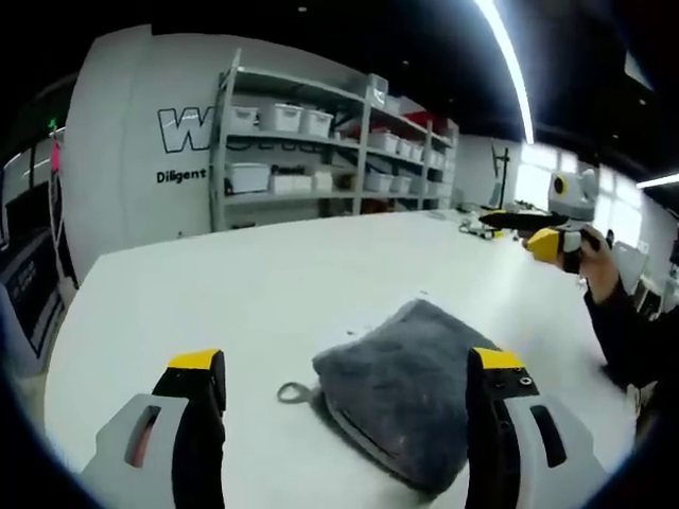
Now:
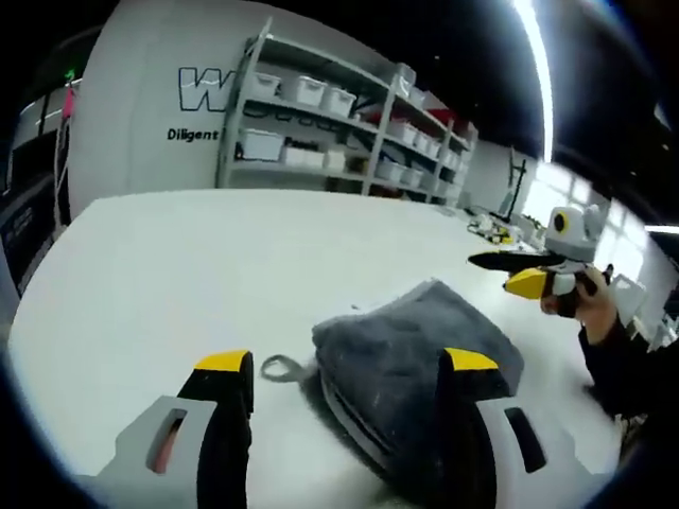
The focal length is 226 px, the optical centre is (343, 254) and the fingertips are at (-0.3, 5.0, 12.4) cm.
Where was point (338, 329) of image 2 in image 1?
[332, 357]
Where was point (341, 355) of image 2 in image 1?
[334, 377]
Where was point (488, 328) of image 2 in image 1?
[469, 334]
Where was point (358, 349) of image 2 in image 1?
[348, 372]
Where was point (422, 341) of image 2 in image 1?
[406, 356]
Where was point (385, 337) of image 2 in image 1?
[369, 360]
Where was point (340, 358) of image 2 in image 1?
[333, 379]
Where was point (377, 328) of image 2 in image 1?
[363, 352]
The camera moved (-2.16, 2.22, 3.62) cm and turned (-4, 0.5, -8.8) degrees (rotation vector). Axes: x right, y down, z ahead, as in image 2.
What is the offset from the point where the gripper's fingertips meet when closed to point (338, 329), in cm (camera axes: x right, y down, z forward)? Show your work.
Same point in image 1: (332, 357)
Lens distortion: too large to triangulate
Depth by eye ≈ 15.4 cm
Right of the camera ≈ -0.3 cm
Down from the camera ≈ 5.3 cm
Offset = (right, down, depth) − fingertips = (-0.3, 5.3, 15.4) − (-0.3, 5.0, 12.4) = (0.0, 0.3, 3.0) cm
Between the fingers? no
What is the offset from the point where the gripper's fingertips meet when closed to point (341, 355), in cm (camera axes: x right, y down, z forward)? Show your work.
Same point in image 1: (334, 377)
Lens distortion: too large to triangulate
Depth by eye ≈ 13.9 cm
Right of the camera ≈ -0.2 cm
Down from the camera ≈ 6.7 cm
Offset = (right, down, depth) − fingertips = (-0.2, 6.7, 13.9) − (-0.3, 5.0, 12.4) = (0.1, 1.7, 1.5) cm
Between the fingers? maybe
